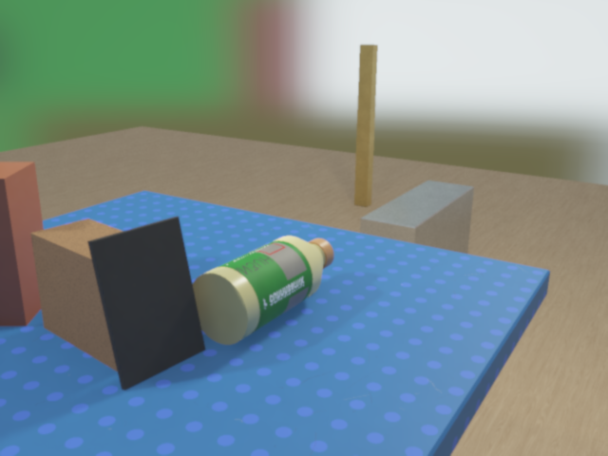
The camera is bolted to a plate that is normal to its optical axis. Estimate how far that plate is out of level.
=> About 72°
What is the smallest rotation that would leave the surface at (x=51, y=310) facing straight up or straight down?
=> About 90°
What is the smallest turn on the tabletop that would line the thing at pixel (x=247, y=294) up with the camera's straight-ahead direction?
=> About 34°
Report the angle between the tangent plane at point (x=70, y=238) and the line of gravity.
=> About 90°
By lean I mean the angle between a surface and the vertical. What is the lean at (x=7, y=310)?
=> About 0°
